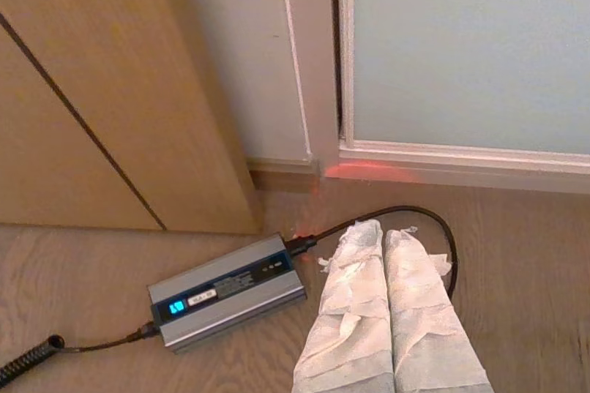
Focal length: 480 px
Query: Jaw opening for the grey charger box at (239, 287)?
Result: roughly 112 millimetres
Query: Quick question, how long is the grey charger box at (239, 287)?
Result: roughly 226 millimetres
